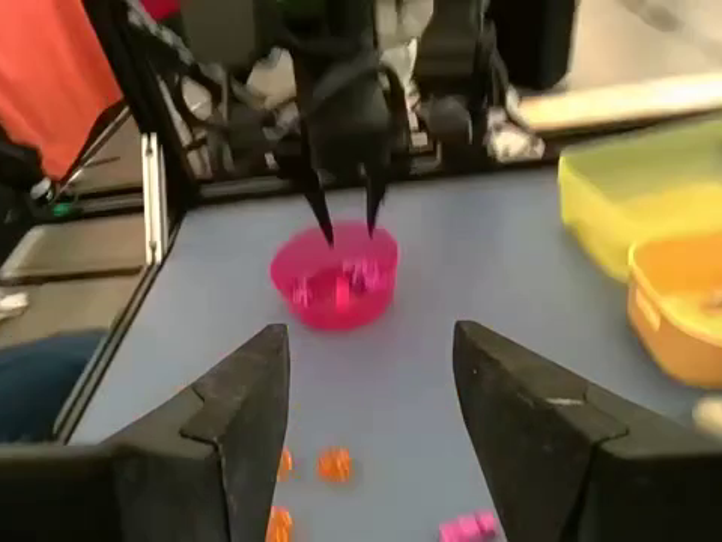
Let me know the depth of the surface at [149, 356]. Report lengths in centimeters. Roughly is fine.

Its depth is about 44 cm.

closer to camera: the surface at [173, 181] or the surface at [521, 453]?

It looks like the surface at [521, 453] is nearer.

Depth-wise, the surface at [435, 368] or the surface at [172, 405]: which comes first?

The surface at [172, 405] is the nearer one.

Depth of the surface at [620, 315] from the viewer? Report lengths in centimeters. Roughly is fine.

40 cm.

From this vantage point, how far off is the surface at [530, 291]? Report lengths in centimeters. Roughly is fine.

44 cm.

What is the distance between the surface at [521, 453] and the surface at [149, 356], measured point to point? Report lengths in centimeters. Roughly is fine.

About 43 cm apart.

